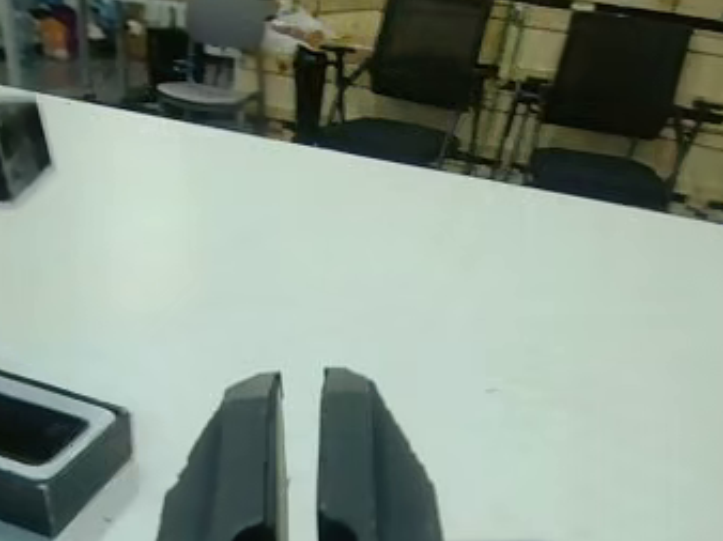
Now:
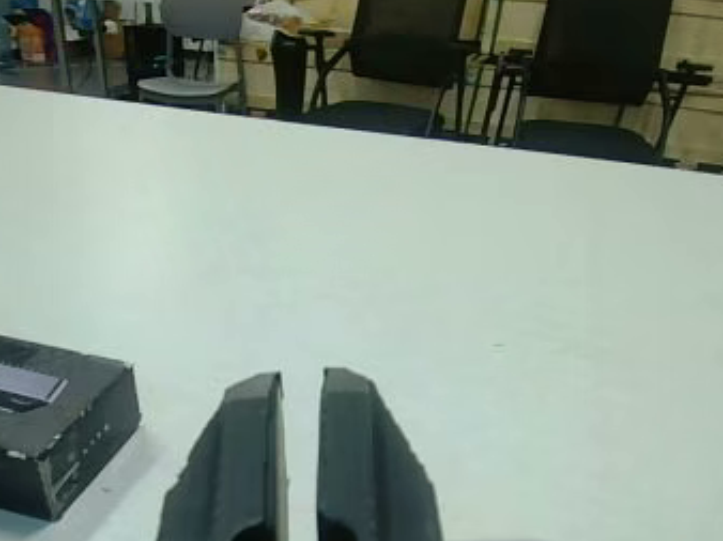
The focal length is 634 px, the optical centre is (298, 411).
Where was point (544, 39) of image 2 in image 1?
[562, 69]
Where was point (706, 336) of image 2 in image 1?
[694, 389]
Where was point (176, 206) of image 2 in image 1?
[189, 225]
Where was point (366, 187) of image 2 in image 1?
[376, 216]
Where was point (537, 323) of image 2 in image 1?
[532, 366]
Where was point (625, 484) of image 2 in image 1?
[603, 533]
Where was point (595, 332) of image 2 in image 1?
[587, 378]
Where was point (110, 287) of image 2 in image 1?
[121, 305]
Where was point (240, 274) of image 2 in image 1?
[248, 299]
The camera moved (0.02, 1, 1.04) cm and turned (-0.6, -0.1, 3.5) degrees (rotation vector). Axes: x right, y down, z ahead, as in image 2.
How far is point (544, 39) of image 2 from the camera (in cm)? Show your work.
In image 1: (562, 69)
Lens distortion: small
With the camera's turn undone = (562, 69) rotated by (0.6, 0.1, -3.5) degrees = (543, 44)
Parallax in y = 44 - 39 = 5 px, too small to triangulate
Estimated depth ≈ 232.4 cm
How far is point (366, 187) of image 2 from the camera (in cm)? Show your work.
In image 1: (376, 216)
Lens distortion: small
With the camera's turn undone = (376, 216) rotated by (0.6, 0.1, -3.5) degrees = (365, 204)
Parallax in y = 204 - 187 = 17 px
Pixels from centre = 204 - 411 = -207 px
Depth = (focal length * move down - pixels from centre * move ahead) / parallax = (634 * 1 - (-207) * 1.04) / 17 = (634 - (-215.28)) / 17 = 849.28 / 17 = 50.0 cm
